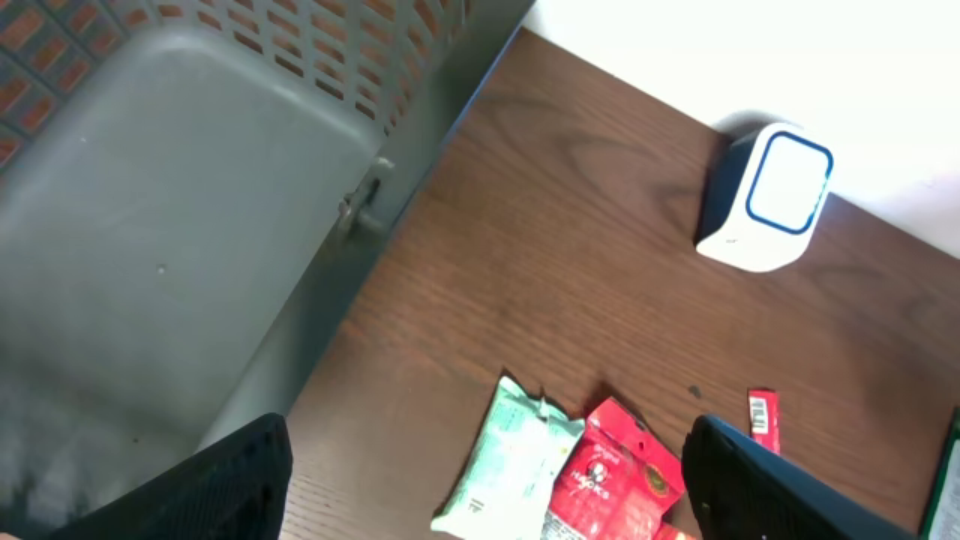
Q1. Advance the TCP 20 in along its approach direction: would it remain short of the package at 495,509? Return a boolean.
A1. False

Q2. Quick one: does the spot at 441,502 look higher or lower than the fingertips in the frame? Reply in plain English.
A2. In the frame, the spot at 441,502 appears lower than the fingertips.

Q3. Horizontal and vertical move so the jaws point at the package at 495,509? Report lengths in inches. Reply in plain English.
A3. In the wrist camera view, aligning the jaws with the package at 495,509 takes a move of 0.4 in to the right and 10.4 in down.

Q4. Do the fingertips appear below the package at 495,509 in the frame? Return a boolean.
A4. False.

